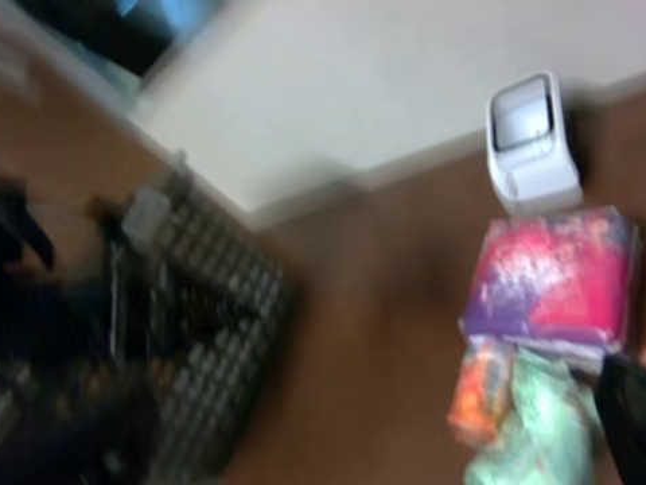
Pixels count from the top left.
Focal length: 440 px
(1) If this image were a map with north pointing up, which of the green packet at (540, 453) or the snack wrapper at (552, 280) would lie further north? Return JSON.
Solution: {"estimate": "the snack wrapper"}
(2) If this photo were rotated 180 degrees, would the green packet at (540, 453) end up left of centre? Return JSON.
Solution: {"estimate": "yes"}
(3) If the photo were flipped vertically, which side would the green packet at (540, 453) be on, left or right? Return JSON.
Solution: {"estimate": "right"}
(4) Gripper shoves the snack wrapper sideways, camera view: which way does it go, left or right? Return JSON.
Solution: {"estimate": "right"}
